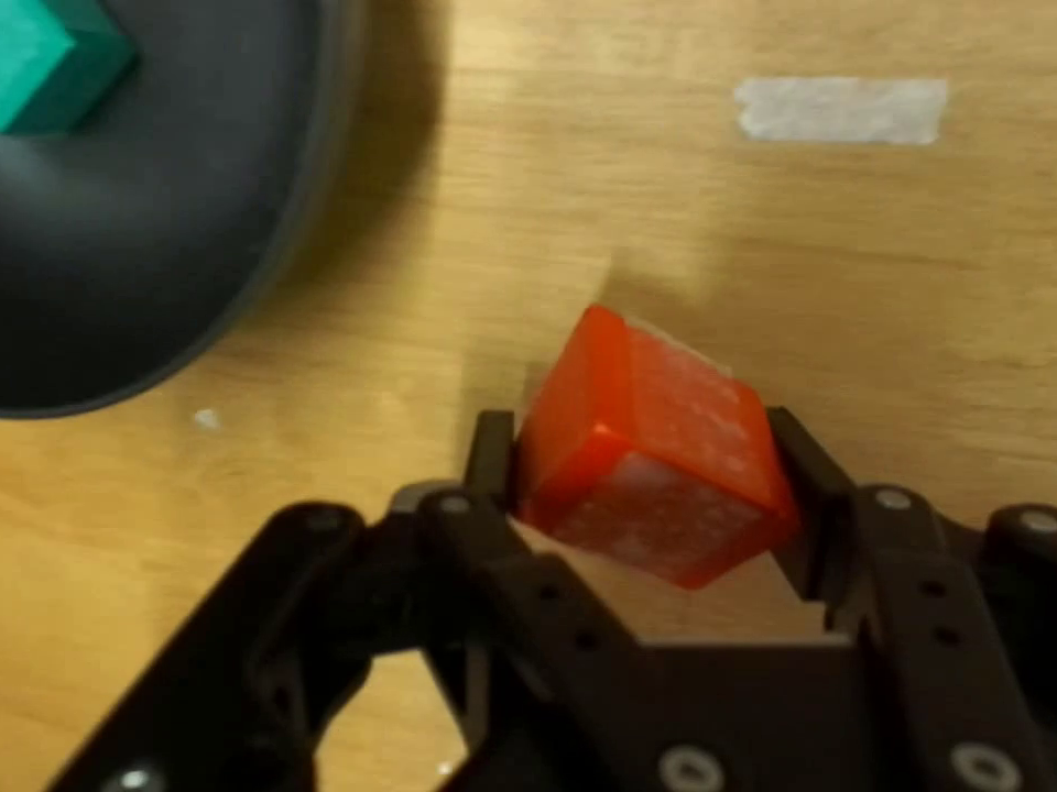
the green block @ (10,62) or the round black bowl @ (60,275) in front = the green block
the orange block @ (658,446) width = 0.051 m
